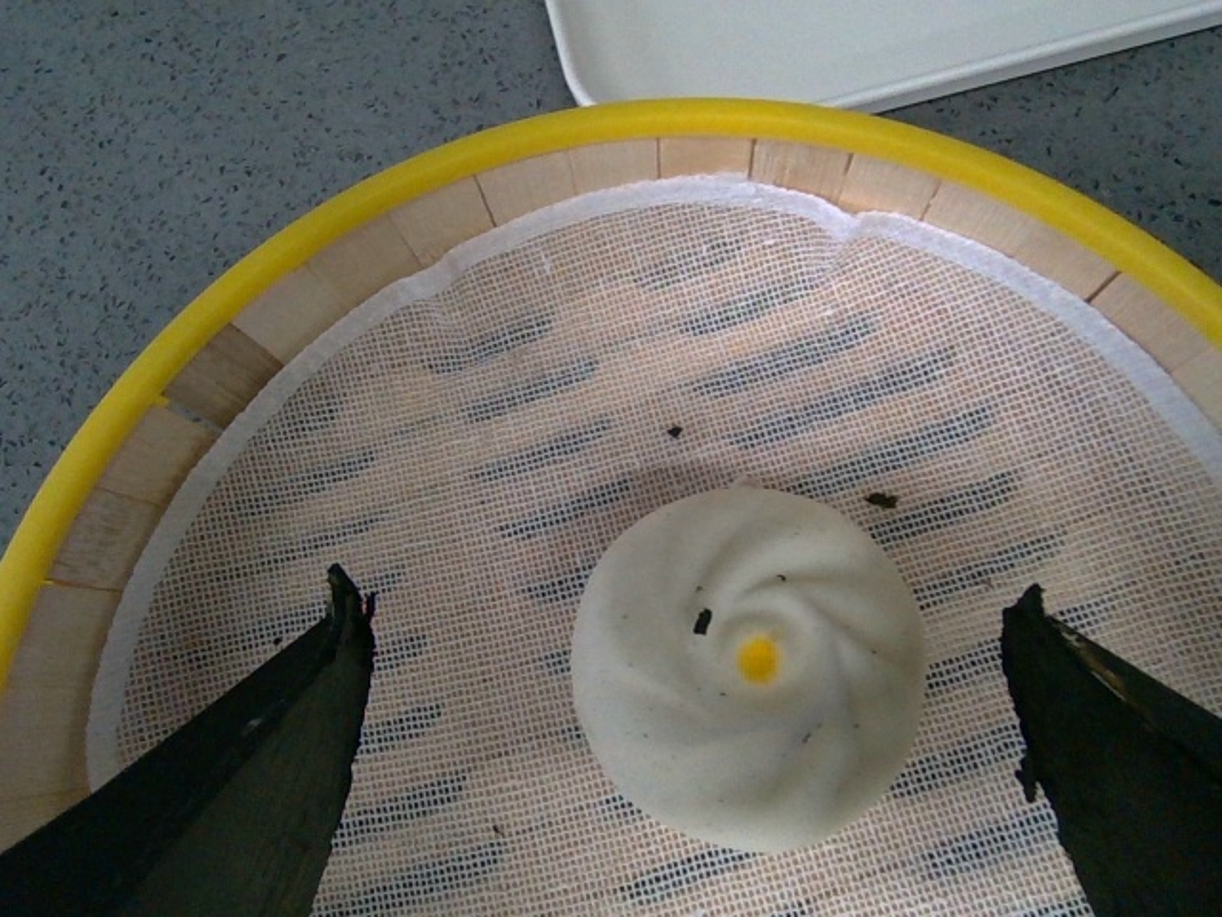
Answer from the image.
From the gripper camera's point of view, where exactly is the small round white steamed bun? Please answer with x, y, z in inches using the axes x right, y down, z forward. (0.8, 0.9, 4.2)
